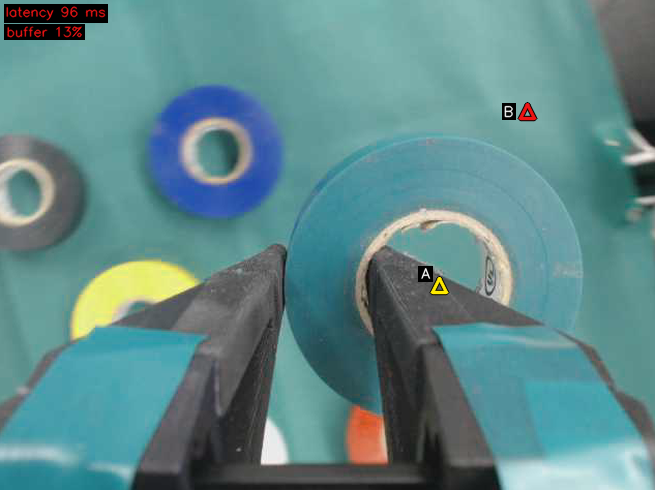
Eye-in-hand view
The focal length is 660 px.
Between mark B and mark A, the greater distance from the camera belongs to mark B.
